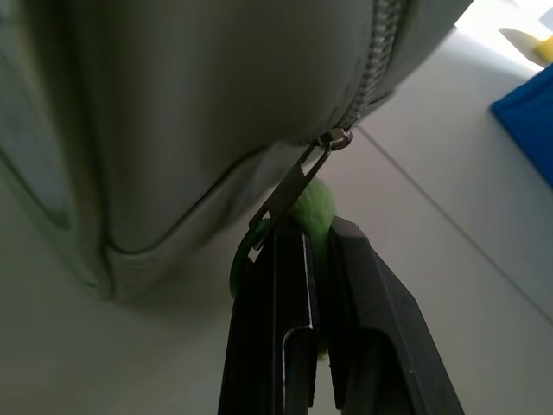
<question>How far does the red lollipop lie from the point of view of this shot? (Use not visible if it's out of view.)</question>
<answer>not visible</answer>
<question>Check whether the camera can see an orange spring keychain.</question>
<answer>no</answer>
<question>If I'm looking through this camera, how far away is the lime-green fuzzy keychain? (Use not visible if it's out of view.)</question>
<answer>0.077 m</answer>
